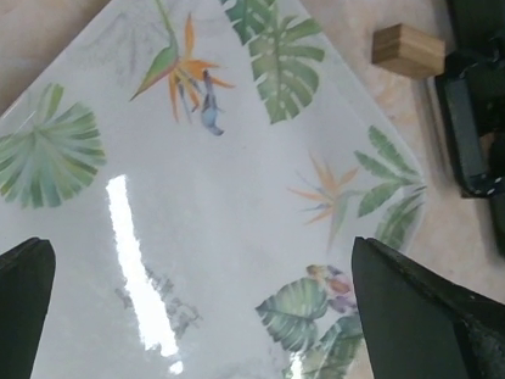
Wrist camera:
Operator: Estimate the actual length of the wooden block located at [409, 53]. Use centimetres.
Robot: 6 cm
Operator: In this image, is the wooden block located at [409, 53] narrower than 6.8 cm?
(A) Yes (B) No
Robot: A
Operator: The wooden block located at [409, 53] or the leaf-print tray, which one's closer?
(A) the leaf-print tray (B) the wooden block
Robot: A
Operator: I'd like to know the distance between the wooden block located at [409, 53] and the leaf-print tray located at [197, 154].
(A) 10 cm (B) 44 cm (C) 21 cm
Robot: C
